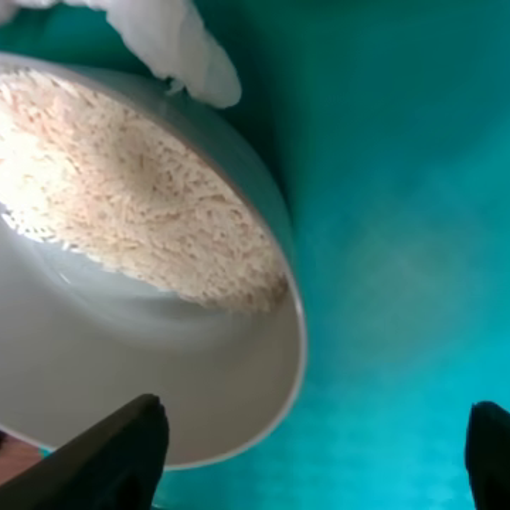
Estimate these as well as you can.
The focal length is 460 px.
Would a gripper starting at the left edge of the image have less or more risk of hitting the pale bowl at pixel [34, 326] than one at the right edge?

More

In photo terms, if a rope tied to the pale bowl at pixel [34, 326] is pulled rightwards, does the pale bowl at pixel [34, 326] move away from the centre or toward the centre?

Toward the centre

